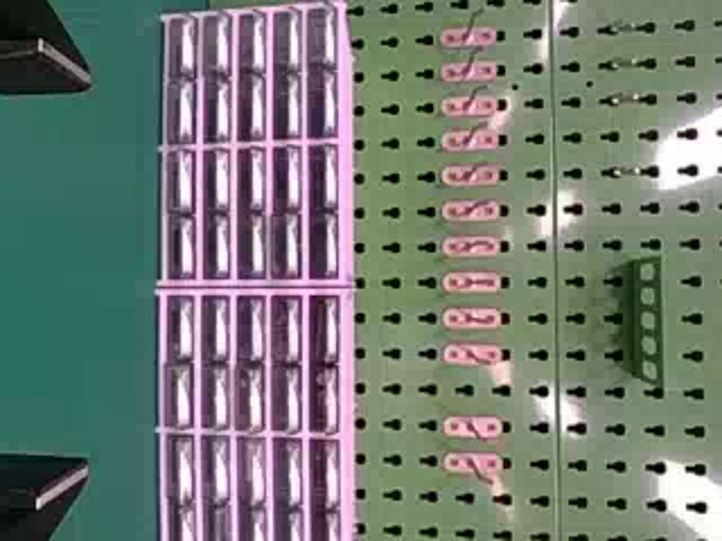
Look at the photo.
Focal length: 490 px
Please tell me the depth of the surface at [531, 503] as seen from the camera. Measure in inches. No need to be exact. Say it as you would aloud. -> twenty-seven inches
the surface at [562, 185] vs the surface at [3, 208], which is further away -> the surface at [562, 185]
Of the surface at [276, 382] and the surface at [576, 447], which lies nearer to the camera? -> the surface at [276, 382]
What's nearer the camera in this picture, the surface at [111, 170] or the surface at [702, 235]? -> the surface at [111, 170]
